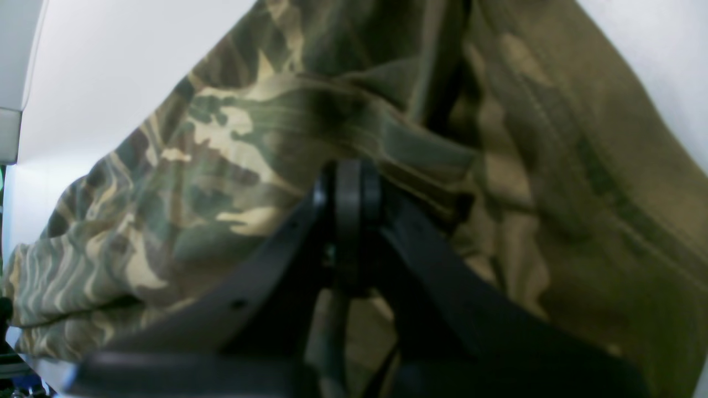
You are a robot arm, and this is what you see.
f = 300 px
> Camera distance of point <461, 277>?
0.065 m
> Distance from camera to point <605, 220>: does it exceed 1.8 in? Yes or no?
yes
